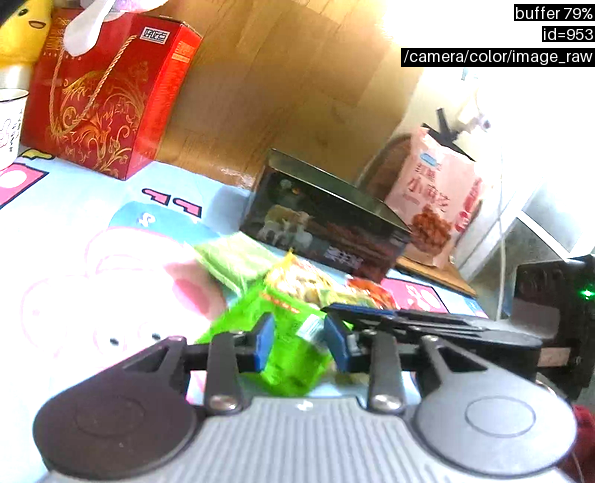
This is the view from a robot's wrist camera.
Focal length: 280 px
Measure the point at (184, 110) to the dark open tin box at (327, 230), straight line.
0.284 meters
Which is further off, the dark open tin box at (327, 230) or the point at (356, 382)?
The dark open tin box at (327, 230)
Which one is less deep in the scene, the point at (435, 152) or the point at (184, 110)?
The point at (184, 110)
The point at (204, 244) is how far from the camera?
0.212 meters
